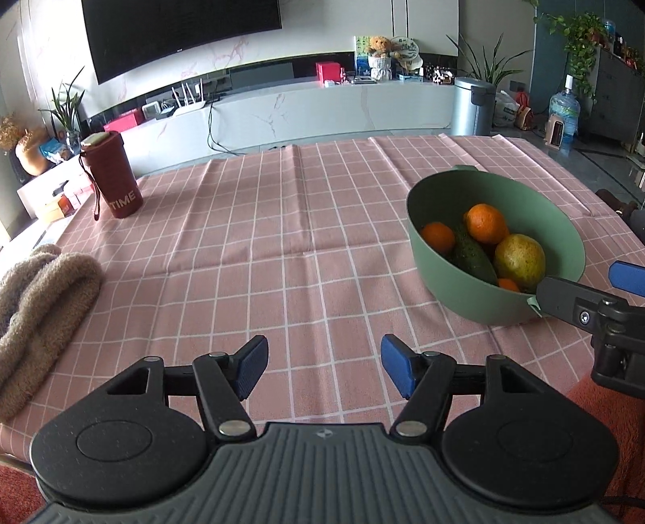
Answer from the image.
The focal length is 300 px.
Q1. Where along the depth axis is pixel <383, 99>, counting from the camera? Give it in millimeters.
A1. The camera is separated from pixel <383, 99> by 1549 millimeters.

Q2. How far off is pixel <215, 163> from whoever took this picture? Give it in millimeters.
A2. From the lens, pixel <215, 163> is about 569 millimeters away.

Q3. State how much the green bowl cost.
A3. Can't tell from the photo

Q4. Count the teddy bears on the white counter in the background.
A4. One

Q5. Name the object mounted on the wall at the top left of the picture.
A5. A flat-screen TV

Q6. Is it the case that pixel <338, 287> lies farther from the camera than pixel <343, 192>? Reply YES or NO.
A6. NO

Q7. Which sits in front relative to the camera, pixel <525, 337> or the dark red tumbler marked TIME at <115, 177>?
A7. Of pixel <525, 337> and the dark red tumbler marked TIME at <115, 177>, the camera is closer to pixel <525, 337>.

